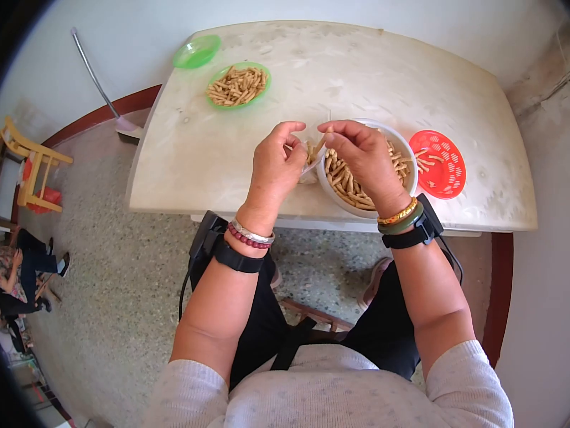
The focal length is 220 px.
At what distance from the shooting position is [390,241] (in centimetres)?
28.2

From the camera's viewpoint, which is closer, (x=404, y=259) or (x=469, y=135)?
(x=404, y=259)

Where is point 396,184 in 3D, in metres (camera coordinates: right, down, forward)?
(0.138, -0.038, 0.248)

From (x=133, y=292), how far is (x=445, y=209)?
1.29 metres

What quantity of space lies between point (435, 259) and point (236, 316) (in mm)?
283

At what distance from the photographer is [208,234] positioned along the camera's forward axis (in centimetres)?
28.1

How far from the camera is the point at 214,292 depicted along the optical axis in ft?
0.85

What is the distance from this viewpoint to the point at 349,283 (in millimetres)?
818

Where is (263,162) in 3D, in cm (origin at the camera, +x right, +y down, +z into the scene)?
(-2.6, -6.1, 25.7)

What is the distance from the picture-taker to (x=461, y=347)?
16.7 cm

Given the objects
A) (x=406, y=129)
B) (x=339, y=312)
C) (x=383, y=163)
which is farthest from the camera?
(x=339, y=312)

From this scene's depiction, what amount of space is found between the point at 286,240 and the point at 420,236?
64.4 cm

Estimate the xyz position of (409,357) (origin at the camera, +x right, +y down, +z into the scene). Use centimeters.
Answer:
(22.8, 27.2, 29.8)

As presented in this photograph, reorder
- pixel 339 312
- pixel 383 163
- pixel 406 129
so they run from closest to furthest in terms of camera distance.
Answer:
pixel 383 163 → pixel 406 129 → pixel 339 312

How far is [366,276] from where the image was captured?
80.8 cm

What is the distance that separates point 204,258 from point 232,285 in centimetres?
5.6

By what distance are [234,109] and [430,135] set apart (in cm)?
48.2

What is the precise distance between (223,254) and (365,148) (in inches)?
8.71

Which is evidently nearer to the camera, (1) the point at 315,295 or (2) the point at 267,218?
(2) the point at 267,218

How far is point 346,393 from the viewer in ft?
0.64

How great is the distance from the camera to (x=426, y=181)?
424 mm

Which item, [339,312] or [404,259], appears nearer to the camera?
[404,259]

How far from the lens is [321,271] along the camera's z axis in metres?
0.84
